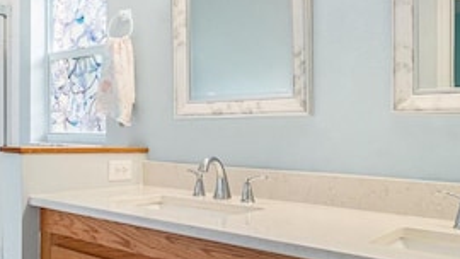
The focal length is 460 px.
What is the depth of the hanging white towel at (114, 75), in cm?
201.8
